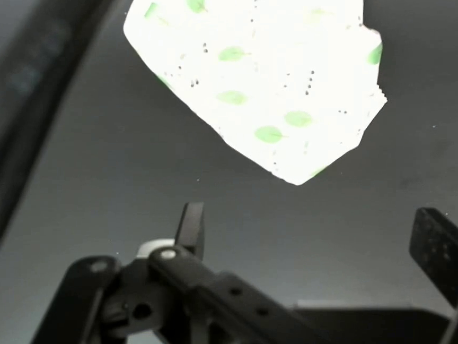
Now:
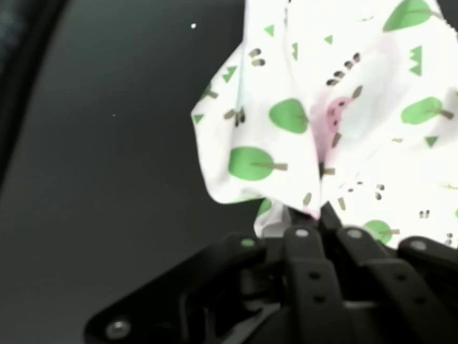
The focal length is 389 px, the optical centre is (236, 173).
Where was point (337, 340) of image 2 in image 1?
on the gripper
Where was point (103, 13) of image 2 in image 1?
out of view
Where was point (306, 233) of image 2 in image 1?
on the gripper
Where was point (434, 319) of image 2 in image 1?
on the gripper
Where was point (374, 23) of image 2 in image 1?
out of view
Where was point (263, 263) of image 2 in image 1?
on the gripper
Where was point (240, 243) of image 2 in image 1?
on the gripper
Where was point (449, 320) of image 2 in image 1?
on the gripper
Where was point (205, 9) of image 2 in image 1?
out of view
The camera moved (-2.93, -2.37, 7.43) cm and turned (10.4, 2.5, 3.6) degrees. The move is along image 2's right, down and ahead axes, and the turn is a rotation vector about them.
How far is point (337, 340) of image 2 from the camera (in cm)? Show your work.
Match in image 1: it moves with the camera, so can't triangulate
Depth ≈ 7.3 cm
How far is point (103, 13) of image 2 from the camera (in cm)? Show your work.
Match in image 1: out of view, so can't triangulate
Depth ≈ 16.6 cm
